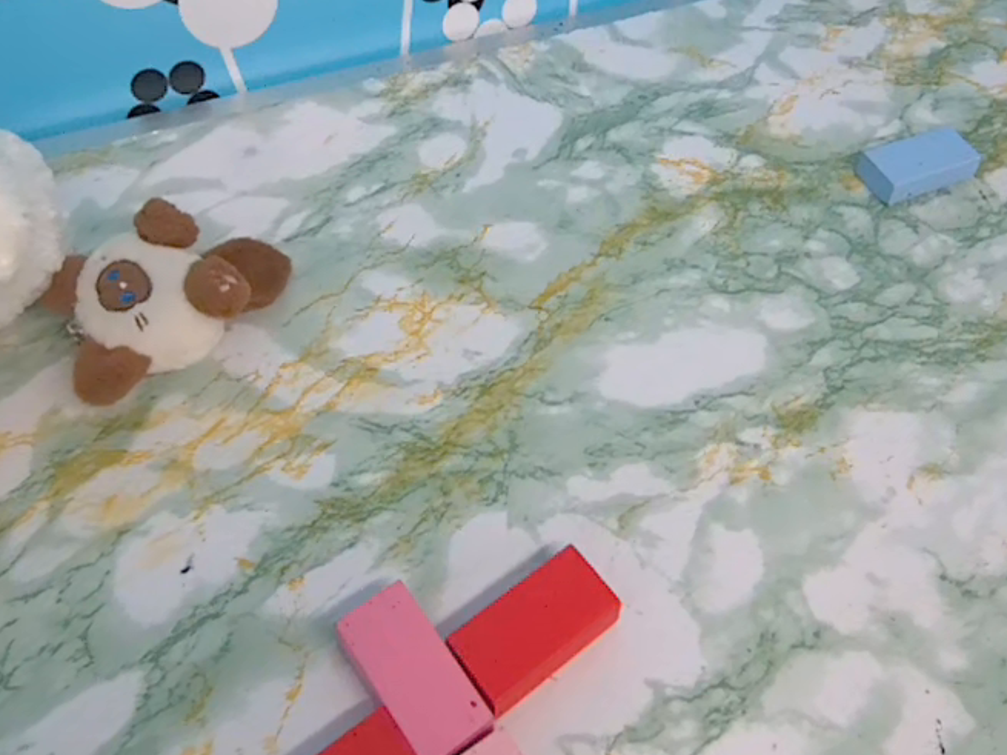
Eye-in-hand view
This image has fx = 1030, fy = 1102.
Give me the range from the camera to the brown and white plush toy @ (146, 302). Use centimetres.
45.0 centimeters.
